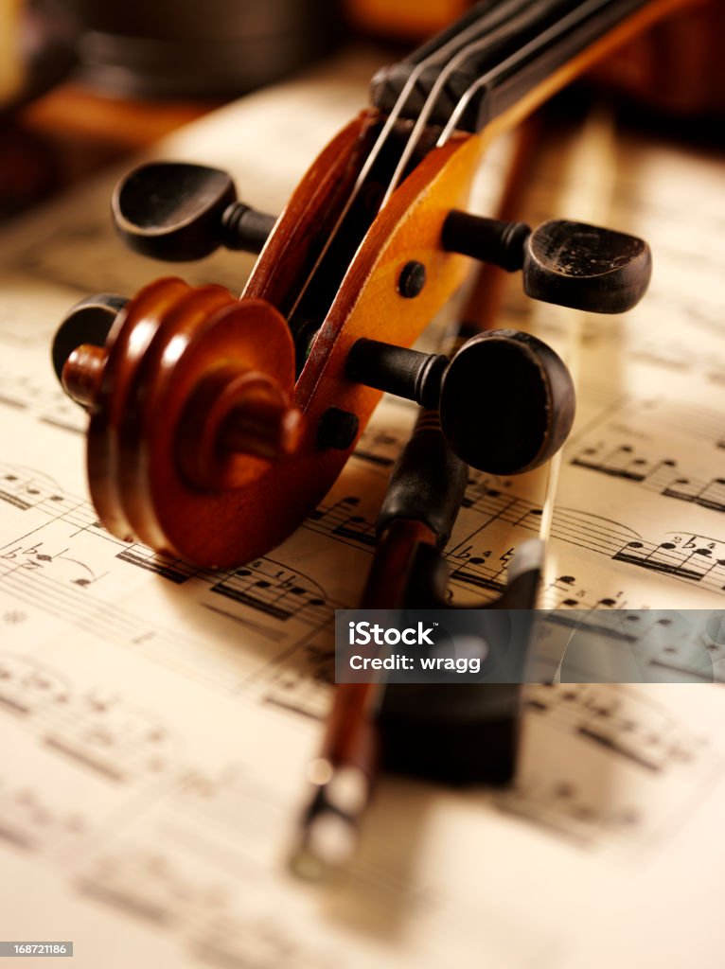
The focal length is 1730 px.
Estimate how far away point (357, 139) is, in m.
0.385
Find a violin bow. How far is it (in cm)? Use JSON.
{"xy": [425, 587], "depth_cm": 31.4}
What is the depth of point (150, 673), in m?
0.323
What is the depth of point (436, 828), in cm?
29.4
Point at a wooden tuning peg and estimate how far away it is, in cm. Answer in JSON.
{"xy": [482, 396], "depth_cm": 32.1}
